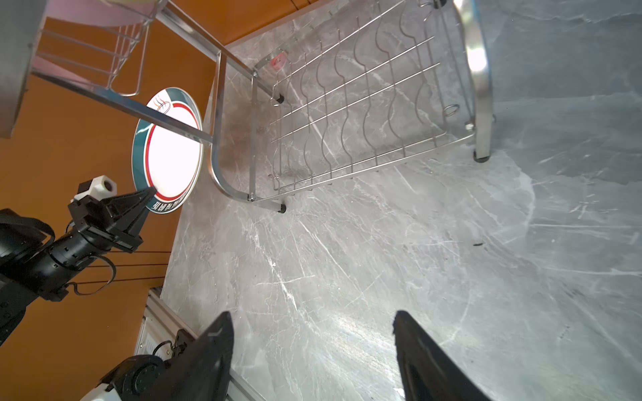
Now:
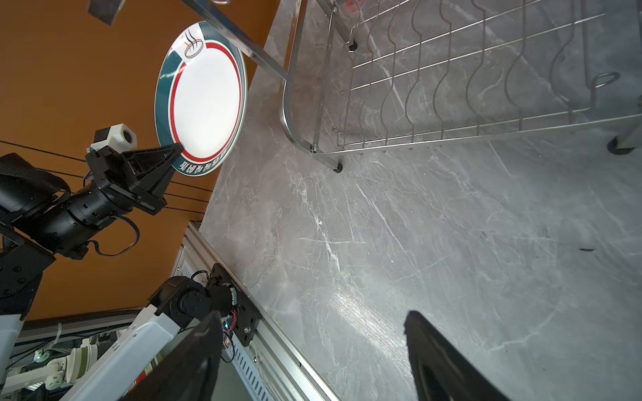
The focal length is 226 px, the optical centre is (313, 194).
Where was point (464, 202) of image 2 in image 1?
[386, 221]
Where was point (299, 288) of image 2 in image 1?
[262, 337]
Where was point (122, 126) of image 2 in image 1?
moved
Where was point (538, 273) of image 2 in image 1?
[450, 273]
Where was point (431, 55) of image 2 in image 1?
[341, 100]
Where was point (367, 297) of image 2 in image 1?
[324, 330]
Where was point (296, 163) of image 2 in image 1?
[246, 210]
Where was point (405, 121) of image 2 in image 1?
[330, 157]
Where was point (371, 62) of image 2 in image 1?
[296, 111]
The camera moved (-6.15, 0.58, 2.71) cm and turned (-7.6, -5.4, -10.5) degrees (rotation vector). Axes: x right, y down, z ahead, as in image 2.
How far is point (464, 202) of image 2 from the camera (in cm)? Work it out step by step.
In image 1: (386, 221)
Lens distortion: small
Without the rotation = (386, 221) rotated by (7.6, 5.4, 10.5) degrees = (406, 207)
Shift in x = 406 - 464 = -58 px
Pixels from centre = 406 - 313 = 93 px
Depth = (focal length * move right - pixels from centre * move ahead) / shift = (226 * (-6.15) - 93 * 2.71) / (-58) = (-1389.9 - 252.03) / (-58) = -1641.93 / (-58) = 28.3 cm
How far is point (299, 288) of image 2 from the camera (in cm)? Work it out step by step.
In image 1: (262, 337)
Lens distortion: small, but non-square pixels can throw off triangulation
Depth: about 40.5 cm
